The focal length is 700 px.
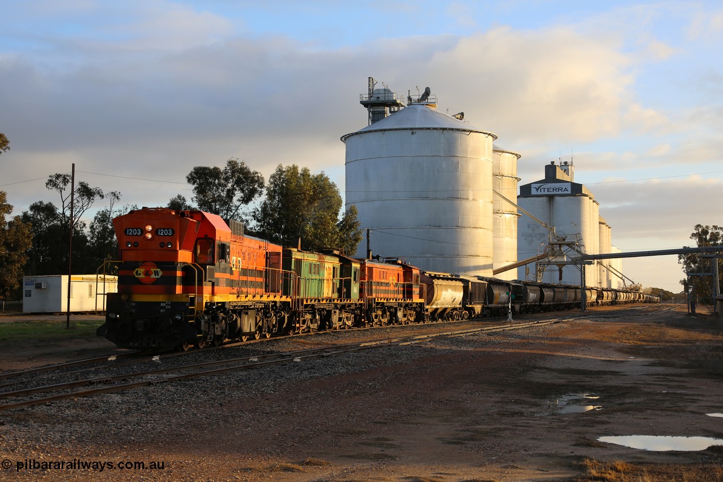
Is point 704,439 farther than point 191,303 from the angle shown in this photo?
No

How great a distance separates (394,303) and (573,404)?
3170 centimetres

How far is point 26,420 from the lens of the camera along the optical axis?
11500mm

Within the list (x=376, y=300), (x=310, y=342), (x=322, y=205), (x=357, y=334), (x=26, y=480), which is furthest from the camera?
(x=322, y=205)

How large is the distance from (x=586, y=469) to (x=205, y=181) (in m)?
59.1

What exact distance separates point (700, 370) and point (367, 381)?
11.6 metres

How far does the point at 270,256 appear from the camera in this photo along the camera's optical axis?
2933 centimetres

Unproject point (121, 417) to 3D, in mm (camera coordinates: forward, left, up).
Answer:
(12016, 4116, -3035)

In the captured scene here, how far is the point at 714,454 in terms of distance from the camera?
998 centimetres

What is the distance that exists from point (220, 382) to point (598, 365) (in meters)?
13.4

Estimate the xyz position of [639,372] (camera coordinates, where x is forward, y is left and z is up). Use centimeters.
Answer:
(2136, -849, -402)

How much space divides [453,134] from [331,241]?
77.7ft

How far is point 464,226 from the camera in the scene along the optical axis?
73938 mm

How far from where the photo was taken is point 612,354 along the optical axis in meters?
28.1

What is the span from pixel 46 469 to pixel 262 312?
64.8 feet

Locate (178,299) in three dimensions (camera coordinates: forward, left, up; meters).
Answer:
(21.36, 5.59, -1.79)

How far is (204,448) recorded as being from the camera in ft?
33.0

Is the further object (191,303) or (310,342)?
(310,342)

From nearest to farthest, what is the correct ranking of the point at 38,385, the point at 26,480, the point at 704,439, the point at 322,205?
the point at 26,480
the point at 704,439
the point at 38,385
the point at 322,205

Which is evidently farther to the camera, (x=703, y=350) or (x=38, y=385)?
(x=703, y=350)

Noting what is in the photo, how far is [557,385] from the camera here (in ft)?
59.7

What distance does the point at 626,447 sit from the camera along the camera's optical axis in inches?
417

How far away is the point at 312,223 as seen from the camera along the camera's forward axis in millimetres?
60812
